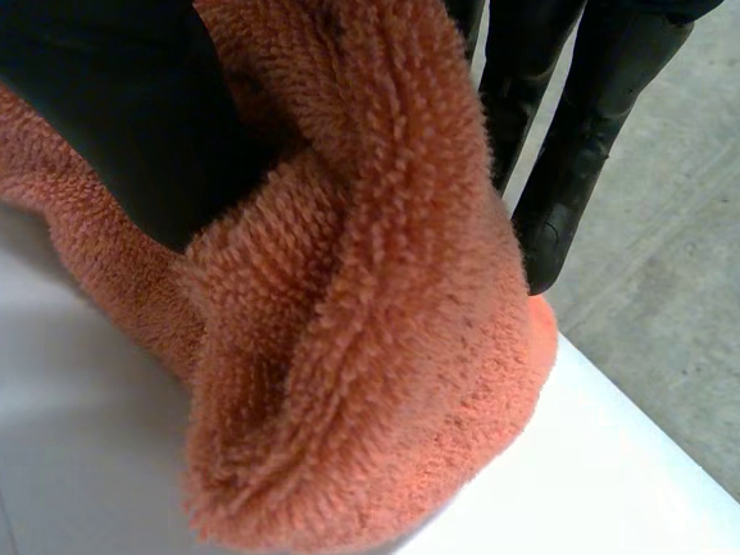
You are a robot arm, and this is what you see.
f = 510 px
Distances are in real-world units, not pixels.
**Question:** Please estimate how far the point at [639, 121] lies from the point at [607, 401]. A rough figure will do. Spell it out.
**Answer:** Thirty-one centimetres

**Question:** Of the two, the point at [607, 401] and the point at [645, 396], which is closest to the camera?
**Answer:** The point at [607, 401]

**Question:** So how far away from us is the point at [682, 330] in this picture? A rough figure will do. Spell it out.
**Answer:** Fifty centimetres

**Question:** From this vantage point, how far off is the point at [639, 121]? A rough figure will do. Spell it out.
**Answer:** Fifty-four centimetres

**Question:** Please report the distance between the lens and the point at [645, 200]. A rough figure will do. Spell it out.
**Answer:** Fifty-three centimetres

